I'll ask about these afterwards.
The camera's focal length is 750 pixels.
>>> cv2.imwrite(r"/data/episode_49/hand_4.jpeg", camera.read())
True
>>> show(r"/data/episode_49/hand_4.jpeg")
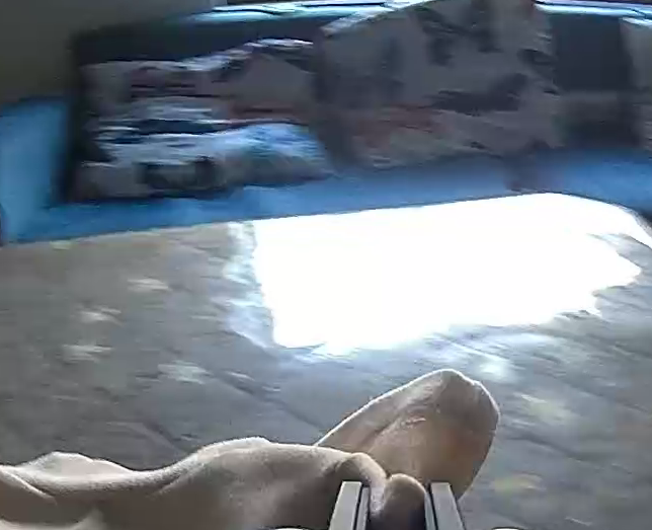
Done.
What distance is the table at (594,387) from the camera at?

0.37 meters

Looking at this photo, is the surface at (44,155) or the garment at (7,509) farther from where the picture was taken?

the surface at (44,155)

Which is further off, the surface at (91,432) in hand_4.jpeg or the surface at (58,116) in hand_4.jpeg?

the surface at (58,116) in hand_4.jpeg

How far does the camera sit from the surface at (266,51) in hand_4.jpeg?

1.93 meters

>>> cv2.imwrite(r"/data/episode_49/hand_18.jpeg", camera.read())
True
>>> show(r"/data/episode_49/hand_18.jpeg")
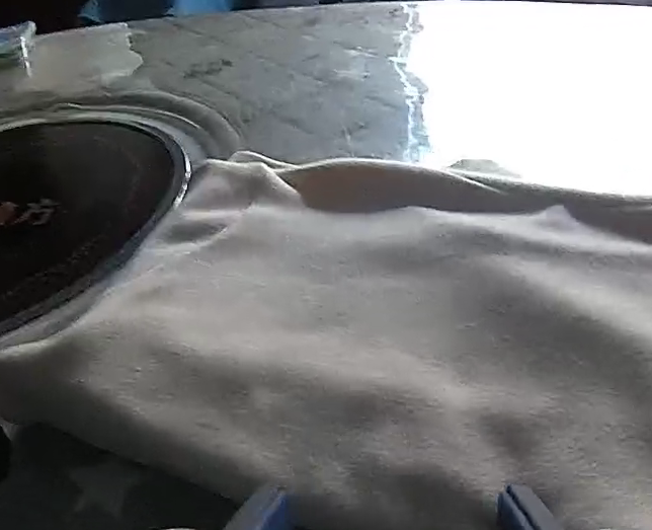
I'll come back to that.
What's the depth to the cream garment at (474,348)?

0.20 meters

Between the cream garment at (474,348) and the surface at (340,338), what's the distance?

0.04 meters

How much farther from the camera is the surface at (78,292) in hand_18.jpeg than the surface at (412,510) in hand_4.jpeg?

0.17 meters

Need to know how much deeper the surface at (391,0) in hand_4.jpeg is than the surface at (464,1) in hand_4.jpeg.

0.29 meters

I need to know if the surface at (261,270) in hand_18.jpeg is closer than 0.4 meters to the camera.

yes

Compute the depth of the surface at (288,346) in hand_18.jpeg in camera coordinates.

0.21 meters

